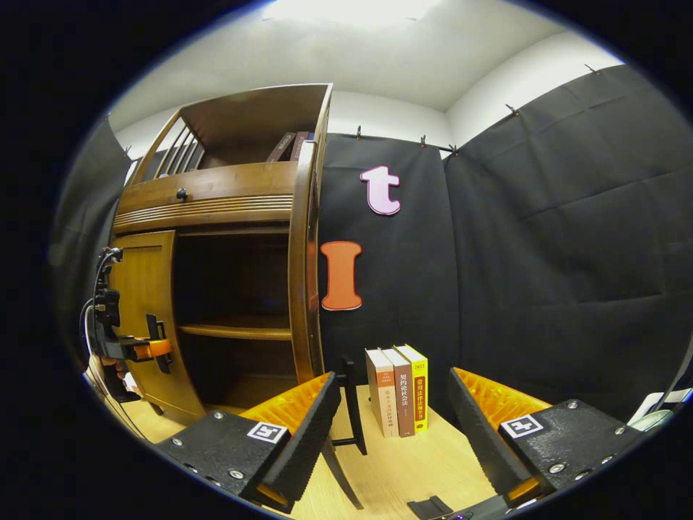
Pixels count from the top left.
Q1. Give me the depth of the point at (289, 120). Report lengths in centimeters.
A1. 75.1 cm

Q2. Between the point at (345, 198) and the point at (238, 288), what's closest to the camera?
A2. the point at (238, 288)

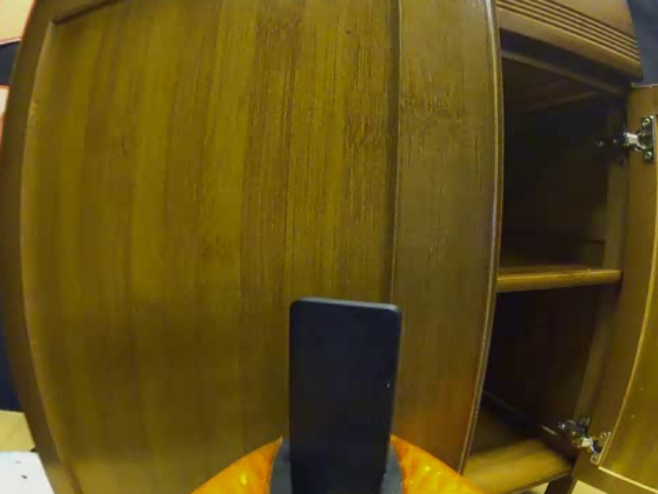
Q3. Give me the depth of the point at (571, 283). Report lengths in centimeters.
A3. 37.8 cm

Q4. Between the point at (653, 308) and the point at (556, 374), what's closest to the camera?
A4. the point at (653, 308)

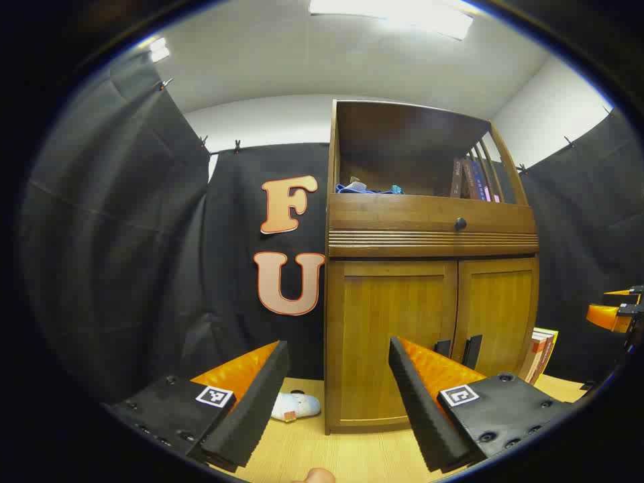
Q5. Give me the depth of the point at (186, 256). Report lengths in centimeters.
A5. 79.1 cm

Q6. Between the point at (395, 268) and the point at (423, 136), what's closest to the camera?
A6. the point at (395, 268)

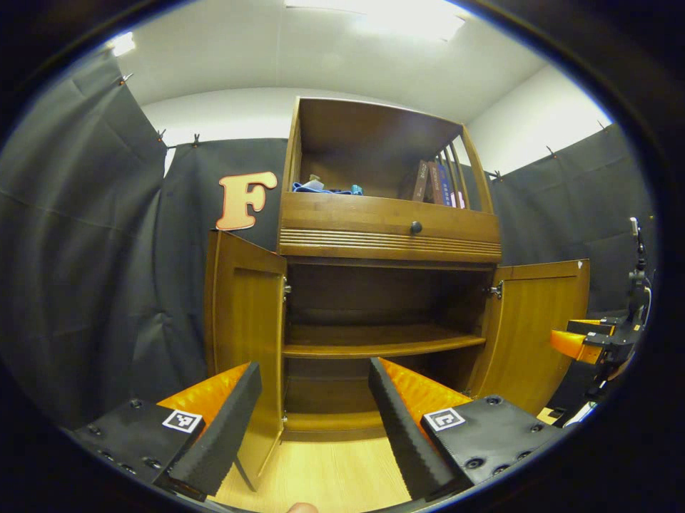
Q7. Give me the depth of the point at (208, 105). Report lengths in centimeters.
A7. 156.0 cm

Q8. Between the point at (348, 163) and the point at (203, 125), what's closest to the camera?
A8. the point at (348, 163)

